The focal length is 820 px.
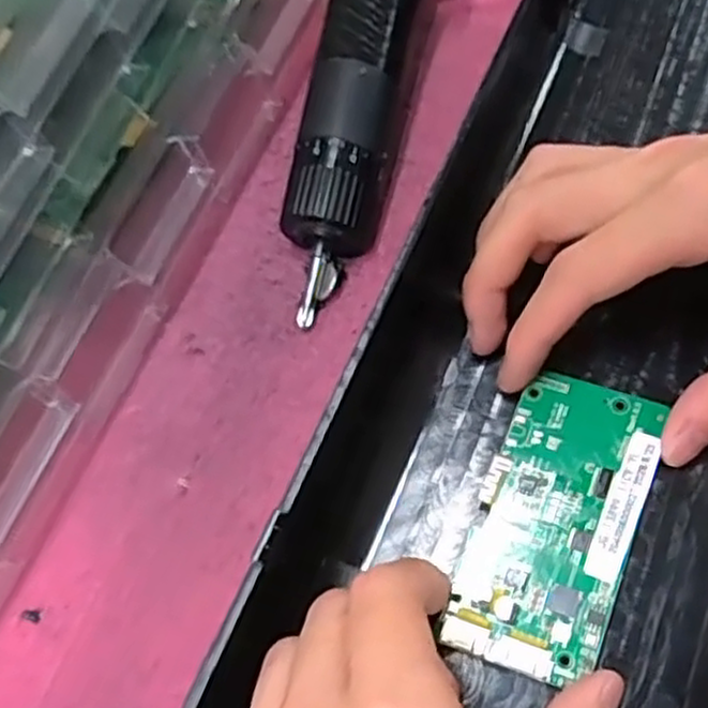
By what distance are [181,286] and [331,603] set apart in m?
0.151

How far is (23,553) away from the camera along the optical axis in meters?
0.275

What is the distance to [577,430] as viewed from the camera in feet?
0.836

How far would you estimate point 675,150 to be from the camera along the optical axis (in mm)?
240

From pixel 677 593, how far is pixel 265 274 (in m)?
0.186

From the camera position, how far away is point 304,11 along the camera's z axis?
1.200 feet

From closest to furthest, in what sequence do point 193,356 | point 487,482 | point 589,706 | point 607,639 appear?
point 589,706
point 607,639
point 487,482
point 193,356

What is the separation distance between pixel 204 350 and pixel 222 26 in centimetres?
14.1

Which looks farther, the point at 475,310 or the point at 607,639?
the point at 475,310

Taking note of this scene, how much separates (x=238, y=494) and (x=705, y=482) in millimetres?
153

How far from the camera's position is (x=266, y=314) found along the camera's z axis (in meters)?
0.309

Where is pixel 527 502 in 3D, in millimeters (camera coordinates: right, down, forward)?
(54, 47, 246)

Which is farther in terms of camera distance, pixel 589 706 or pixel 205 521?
pixel 205 521

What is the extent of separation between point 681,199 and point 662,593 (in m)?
0.117

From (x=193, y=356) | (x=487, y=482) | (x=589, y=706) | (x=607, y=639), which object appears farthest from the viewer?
(x=193, y=356)

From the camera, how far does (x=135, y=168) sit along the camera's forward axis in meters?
0.336

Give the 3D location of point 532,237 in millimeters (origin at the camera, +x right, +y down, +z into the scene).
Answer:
(57, -36, 256)

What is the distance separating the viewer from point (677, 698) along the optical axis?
220 millimetres

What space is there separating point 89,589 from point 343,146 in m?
0.172

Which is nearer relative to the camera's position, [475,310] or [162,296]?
[475,310]

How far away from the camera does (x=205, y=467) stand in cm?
28.3

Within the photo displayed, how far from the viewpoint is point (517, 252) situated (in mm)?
259

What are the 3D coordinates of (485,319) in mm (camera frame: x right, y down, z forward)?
(44, -11, 269)
